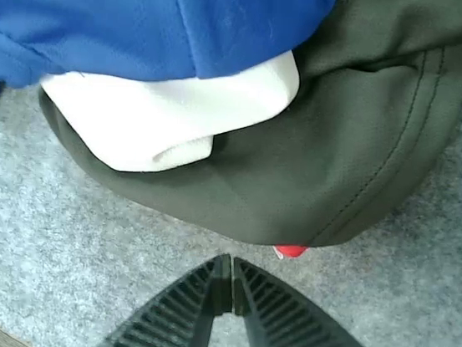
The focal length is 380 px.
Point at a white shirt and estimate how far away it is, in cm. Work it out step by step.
Location: (162, 117)
Endpoints: (71, 126), (287, 105)
Apparent size = sqrt((287 - 71)**2 + (126 - 105)**2) = 217 px
Physical size ~ 8.4 cm
Distance = focal length * physical size / apparent size = 380 * 8.4 / 217 = 14.7 cm
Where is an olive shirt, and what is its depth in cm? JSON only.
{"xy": [353, 160], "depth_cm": 13.5}
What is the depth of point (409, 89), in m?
0.143
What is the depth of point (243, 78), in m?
0.128
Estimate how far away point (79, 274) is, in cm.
22.3
